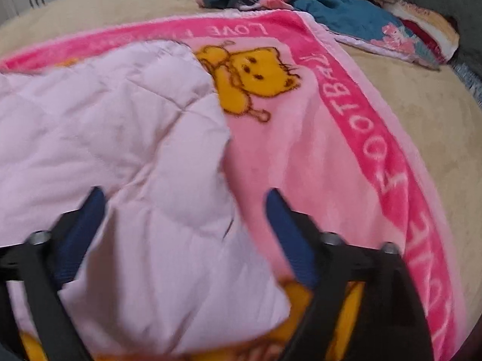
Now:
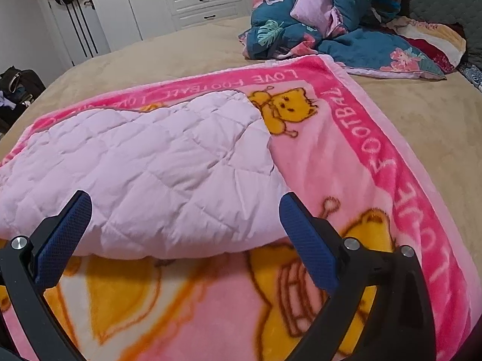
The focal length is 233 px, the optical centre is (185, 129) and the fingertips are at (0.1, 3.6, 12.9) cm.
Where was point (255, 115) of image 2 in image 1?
[202, 85]
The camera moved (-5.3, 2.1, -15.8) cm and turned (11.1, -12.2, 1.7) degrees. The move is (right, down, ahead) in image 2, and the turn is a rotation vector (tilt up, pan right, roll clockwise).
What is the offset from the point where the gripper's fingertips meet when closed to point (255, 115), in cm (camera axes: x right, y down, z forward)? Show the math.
Same point in image 1: (202, 85)
Lens distortion: small
Corrected for the turn = (202, 85) rotated by (-11.1, 12.2, -1.7) degrees = (252, 129)
Disparity in y = 129 - 115 = 14 px
Pixels from centre = 129 - 129 = 0 px
Depth = (focal length · move down - pixels from centre · move ahead) / disparity = (233 · 2.1 - 0 · (-15.8)) / 14 = (489.3 - 0) / 14 = 489.3 / 14 = 35.0 cm
Right of the camera ≈ 10.8 cm
Down from the camera ≈ -2.3 cm
From the fingertips = (right, down, depth) - fingertips = (10.8, -2.3, 35.0) - (0.1, 3.6, 12.9) = (10.7, -5.9, 22.1) cm
Between the fingers? no
